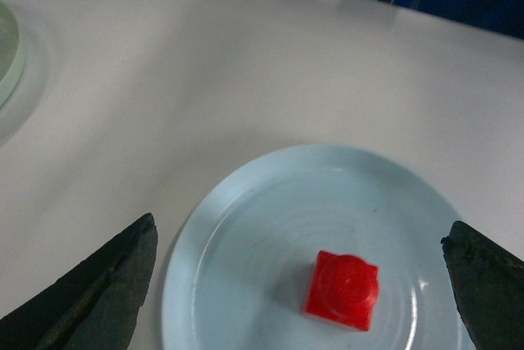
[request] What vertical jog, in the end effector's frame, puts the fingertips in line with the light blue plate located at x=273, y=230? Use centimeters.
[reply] The gripper should go 8.3 cm down.
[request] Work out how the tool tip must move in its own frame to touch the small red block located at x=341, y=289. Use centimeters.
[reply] Move 2.3 cm right, 6.1 cm down and 2.5 cm forward.
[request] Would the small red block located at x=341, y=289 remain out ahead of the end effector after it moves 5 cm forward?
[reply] no
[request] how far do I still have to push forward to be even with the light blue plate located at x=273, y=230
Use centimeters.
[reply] 8.6 cm along the approach axis.
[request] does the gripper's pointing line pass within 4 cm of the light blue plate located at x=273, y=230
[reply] no
